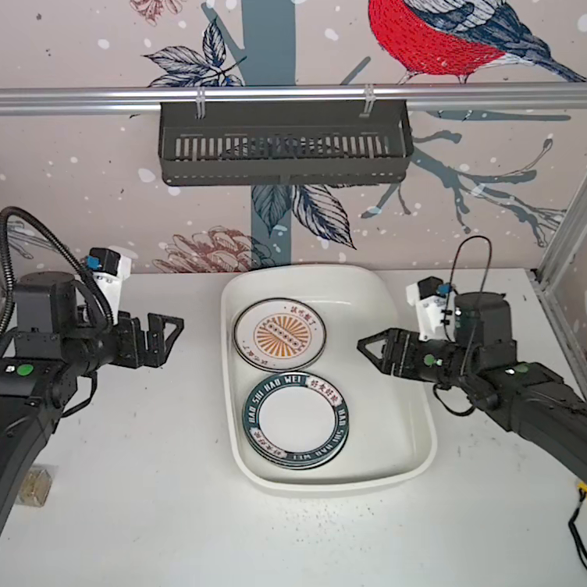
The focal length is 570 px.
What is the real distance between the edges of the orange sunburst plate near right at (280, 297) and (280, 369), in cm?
15.9
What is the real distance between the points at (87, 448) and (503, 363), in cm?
68.5
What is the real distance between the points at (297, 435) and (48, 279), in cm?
51.1
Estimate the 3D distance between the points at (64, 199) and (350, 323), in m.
0.62
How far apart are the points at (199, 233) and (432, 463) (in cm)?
65.1
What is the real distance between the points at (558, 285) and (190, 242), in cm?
81.4
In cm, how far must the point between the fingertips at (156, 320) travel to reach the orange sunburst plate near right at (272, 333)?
36.2
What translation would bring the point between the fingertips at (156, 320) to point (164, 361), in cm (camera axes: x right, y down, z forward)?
2.2, 5.3, -7.4
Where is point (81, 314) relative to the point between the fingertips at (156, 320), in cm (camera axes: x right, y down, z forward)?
-8.6, -0.7, -6.9
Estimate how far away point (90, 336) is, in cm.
67.1
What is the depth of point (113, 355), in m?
0.70
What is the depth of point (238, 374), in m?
1.06
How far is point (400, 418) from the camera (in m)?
1.00
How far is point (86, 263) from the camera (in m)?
0.68
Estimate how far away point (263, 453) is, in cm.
93.2
